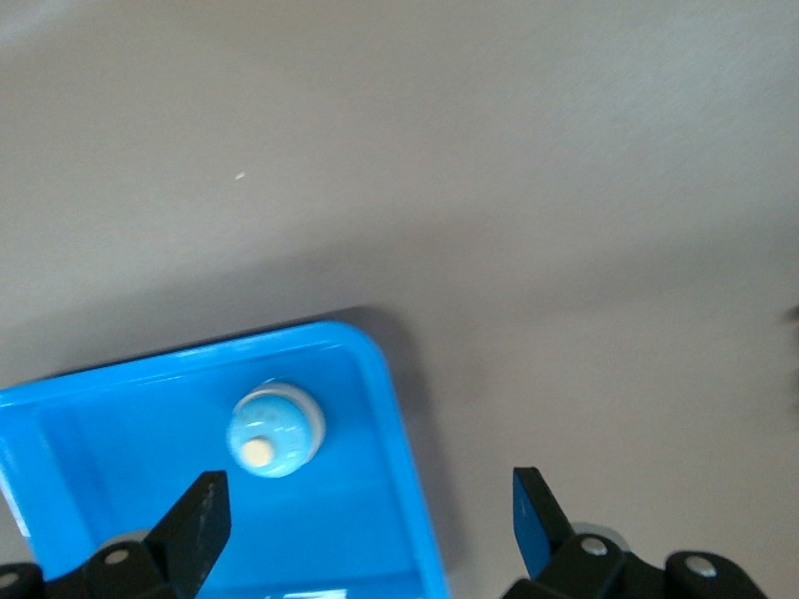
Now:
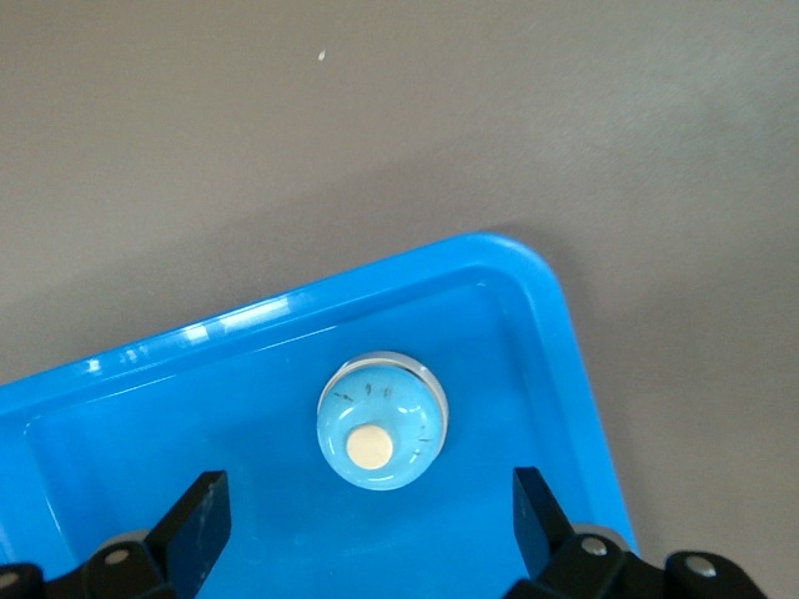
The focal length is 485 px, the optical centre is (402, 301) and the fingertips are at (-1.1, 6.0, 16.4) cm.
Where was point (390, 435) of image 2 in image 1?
[272, 445]
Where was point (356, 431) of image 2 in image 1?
[249, 441]
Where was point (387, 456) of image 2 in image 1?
[269, 458]
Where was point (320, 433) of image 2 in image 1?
[227, 439]
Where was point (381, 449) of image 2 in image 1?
[265, 454]
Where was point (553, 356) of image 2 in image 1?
[380, 406]
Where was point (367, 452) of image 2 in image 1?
[256, 455]
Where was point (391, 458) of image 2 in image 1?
[272, 460]
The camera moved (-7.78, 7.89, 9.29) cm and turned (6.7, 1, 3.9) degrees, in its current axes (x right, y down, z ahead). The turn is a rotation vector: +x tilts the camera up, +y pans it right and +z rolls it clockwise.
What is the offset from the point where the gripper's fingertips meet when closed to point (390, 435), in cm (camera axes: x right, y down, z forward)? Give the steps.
Same point in image 1: (272, 445)
Lens distortion: small
With the camera's turn undone = (272, 445) rotated by (-6.7, -1, -3.9) degrees = (269, 519)
Parallax in x = 269 - 390 = -121 px
Pixels from centre = 269 - 402 = -133 px
Depth = (focal length * move right - pixels from centre * move ahead) / parallax = (485 * (-7.78) - (-133) * 9.29) / (-121) = (-3773.3 - (-1235.57)) / (-121) = -2537.73 / (-121) = 21.0 cm
Right of the camera = (x - centre x) * depth / focal length = (390 - 402) * 21.0 / 485 = -0.5 cm
Down from the camera = (y - centre y) * depth / focal length = (435 - 301) * 21.0 / 485 = 5.8 cm
Offset = (right, down, depth) - fingertips = (-0.5, 5.8, 21.0) - (-1.1, 6.0, 16.4) = (0.6, -0.2, 4.6) cm
Between the fingers? no
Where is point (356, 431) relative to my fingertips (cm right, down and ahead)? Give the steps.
Same point in image 1: (249, 441)
Lens distortion: small
With the camera's turn undone = (249, 441) rotated by (-6.7, -1, -3.9) degrees = (245, 517)
Parallax in x = 245 - 356 = -111 px
Pixels from centre = 245 - 402 = -157 px
Depth = (focal length * move right - pixels from centre * move ahead) / parallax = (485 * (-7.78) - (-157) * 9.29) / (-111) = (-3773.3 - (-1458.53)) / (-111) = -2314.77 / (-111) = 20.9 cm
Right of the camera = (x - centre x) * depth / focal length = (356 - 402) * 20.9 / 485 = -2.0 cm
Down from the camera = (y - centre y) * depth / focal length = (431 - 301) * 20.9 / 485 = 5.6 cm
Offset = (right, down, depth) - fingertips = (-2.0, 5.6, 20.9) - (-1.1, 6.0, 16.4) = (-0.9, -0.4, 4.5) cm
Between the fingers? no
